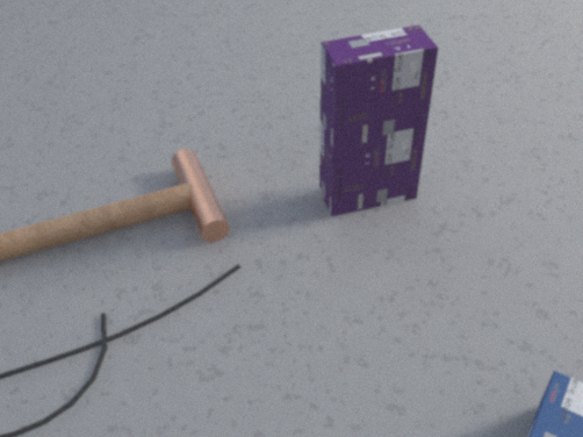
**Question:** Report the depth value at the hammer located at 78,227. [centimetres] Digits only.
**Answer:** 60.7

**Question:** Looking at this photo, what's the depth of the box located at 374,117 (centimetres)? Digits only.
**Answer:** 57.0

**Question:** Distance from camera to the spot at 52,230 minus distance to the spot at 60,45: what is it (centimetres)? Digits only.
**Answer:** -27.8

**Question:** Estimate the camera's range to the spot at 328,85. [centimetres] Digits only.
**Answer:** 55.6

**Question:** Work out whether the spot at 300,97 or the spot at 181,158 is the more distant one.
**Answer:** spot at 300,97

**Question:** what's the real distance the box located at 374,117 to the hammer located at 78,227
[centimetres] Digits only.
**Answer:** 28.0

